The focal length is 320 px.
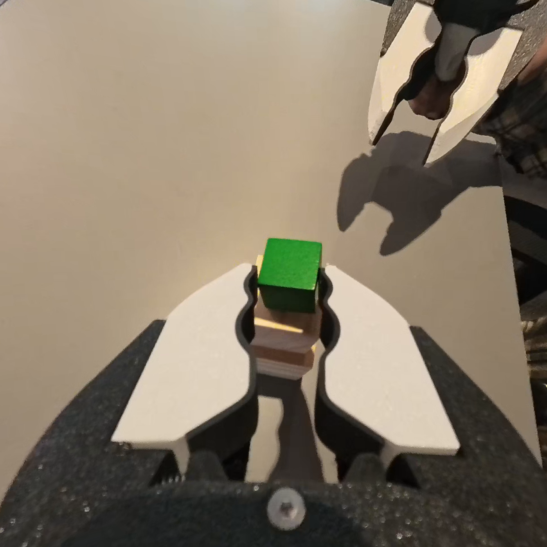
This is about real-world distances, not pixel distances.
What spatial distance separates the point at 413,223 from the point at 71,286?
30.2cm

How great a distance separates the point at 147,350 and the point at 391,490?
65mm

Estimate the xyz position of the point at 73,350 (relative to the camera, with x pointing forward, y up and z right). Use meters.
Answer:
(0.219, -0.055, -0.135)

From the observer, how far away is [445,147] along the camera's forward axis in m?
0.212

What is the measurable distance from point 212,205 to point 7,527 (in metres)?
0.259

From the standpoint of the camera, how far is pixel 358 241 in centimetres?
29.1

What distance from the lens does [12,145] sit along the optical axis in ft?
0.956

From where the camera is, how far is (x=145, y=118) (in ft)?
1.071

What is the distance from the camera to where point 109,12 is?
0.394 m

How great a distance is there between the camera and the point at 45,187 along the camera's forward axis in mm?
276

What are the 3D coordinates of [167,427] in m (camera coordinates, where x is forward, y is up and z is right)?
(0.064, -0.032, -0.021)

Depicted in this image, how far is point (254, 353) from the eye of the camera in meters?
0.181

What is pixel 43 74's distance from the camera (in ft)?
1.099

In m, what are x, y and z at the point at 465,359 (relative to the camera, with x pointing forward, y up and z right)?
(0.249, -0.073, 0.161)

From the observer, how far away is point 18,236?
0.832ft
